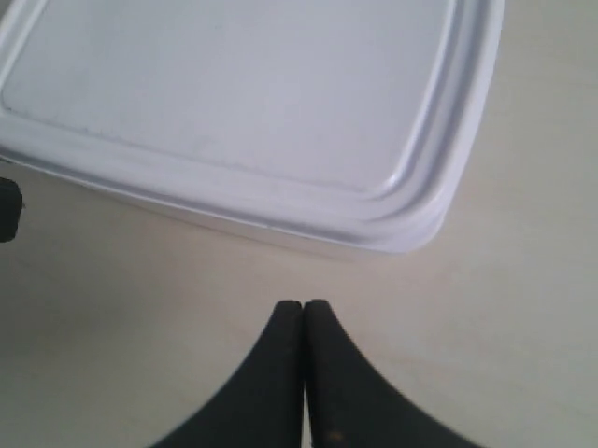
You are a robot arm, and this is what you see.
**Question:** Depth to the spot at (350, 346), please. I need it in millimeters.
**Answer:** It's roughly 91 mm from the lens.

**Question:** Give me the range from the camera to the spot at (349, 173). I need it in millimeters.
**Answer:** The spot at (349, 173) sits about 140 mm away.

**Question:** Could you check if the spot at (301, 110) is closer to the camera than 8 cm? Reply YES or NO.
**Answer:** NO

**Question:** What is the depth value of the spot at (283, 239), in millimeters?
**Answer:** Somewhere near 201 mm.

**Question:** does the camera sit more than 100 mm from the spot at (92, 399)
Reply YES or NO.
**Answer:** YES

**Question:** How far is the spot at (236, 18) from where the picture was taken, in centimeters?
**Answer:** Maybe 17.0 cm.

